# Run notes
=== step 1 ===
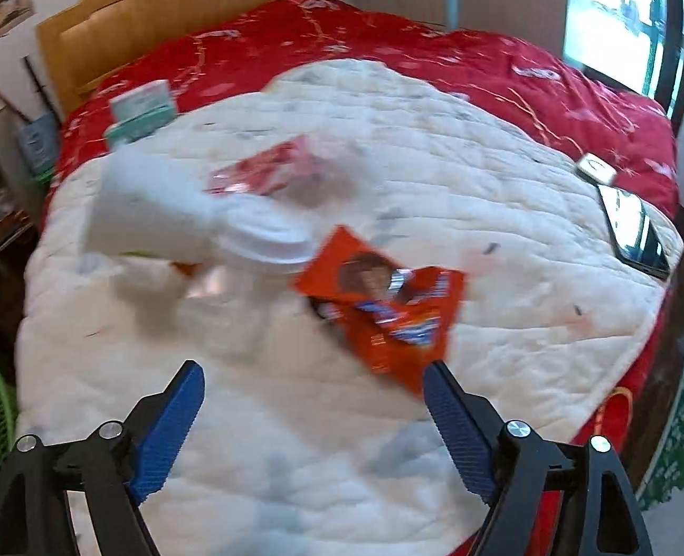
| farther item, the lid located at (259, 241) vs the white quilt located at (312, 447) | The lid |
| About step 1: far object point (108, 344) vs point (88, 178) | Point (88, 178) |
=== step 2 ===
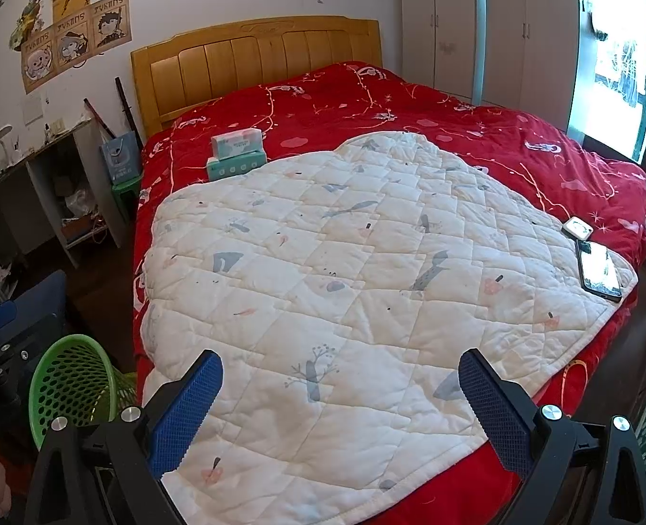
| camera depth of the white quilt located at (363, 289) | 353 mm |
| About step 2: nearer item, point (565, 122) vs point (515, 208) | Point (515, 208) |
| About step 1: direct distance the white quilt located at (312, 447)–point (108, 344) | 167 mm |
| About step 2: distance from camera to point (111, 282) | 1239 mm |
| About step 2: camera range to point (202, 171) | 741 mm |
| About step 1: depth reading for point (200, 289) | 225 mm |
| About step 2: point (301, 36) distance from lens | 1565 mm |
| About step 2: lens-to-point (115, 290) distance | 1189 mm |
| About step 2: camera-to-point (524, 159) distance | 723 mm |
